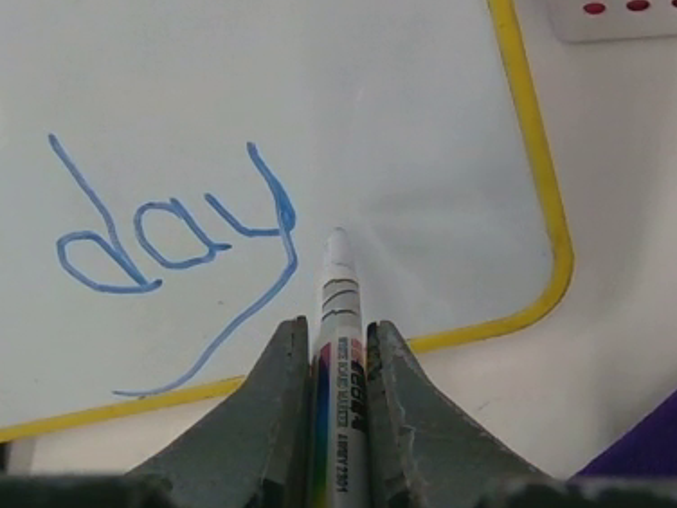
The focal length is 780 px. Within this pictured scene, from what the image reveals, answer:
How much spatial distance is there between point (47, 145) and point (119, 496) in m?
0.208

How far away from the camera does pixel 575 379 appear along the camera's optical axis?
0.820 feet

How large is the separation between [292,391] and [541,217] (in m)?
0.152

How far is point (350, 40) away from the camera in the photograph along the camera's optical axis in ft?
0.678

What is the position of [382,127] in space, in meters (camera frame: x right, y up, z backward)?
(0.013, 0.036, -0.220)

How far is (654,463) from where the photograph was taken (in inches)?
8.64

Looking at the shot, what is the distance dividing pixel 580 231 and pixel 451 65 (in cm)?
8.7

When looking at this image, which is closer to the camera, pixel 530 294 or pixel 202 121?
pixel 202 121

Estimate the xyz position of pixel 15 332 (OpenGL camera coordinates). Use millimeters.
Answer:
(-109, -26, -263)

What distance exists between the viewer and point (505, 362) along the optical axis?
25.9 centimetres

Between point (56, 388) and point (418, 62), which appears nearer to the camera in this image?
point (418, 62)

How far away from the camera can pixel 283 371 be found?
0.113 m

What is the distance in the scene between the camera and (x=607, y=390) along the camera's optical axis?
0.245 metres

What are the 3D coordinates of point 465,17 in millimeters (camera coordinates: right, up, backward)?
(34, 63, -205)

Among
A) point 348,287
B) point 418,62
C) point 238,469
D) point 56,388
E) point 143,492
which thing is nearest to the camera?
point 143,492

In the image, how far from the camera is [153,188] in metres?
0.233

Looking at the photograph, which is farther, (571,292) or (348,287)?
(571,292)

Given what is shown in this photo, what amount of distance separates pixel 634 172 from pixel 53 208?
19.2 centimetres

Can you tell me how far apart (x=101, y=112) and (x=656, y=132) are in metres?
0.184

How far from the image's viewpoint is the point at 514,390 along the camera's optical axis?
255mm

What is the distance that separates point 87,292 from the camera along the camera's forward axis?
0.255 metres

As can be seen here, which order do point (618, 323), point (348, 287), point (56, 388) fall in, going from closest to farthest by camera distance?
1. point (348, 287)
2. point (618, 323)
3. point (56, 388)

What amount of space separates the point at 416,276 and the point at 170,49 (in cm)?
10.1
